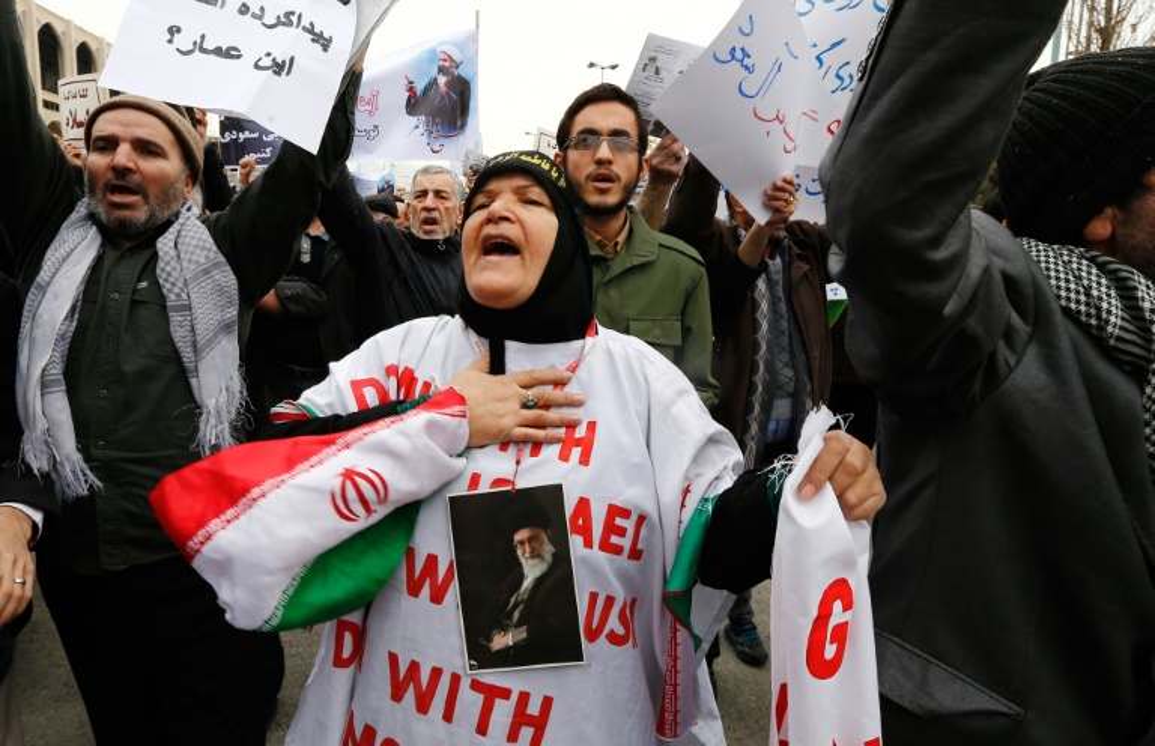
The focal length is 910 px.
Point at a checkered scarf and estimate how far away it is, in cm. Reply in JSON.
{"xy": [188, 330], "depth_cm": 145.7}
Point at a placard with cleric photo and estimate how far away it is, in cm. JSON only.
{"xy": [515, 578], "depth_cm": 107.3}
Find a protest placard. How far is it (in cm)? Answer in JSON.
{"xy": [420, 103], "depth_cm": 299.9}
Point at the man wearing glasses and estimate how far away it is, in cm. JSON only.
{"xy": [626, 245], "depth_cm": 188.6}
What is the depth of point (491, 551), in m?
1.074
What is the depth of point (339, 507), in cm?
100.5
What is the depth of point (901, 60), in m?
0.792
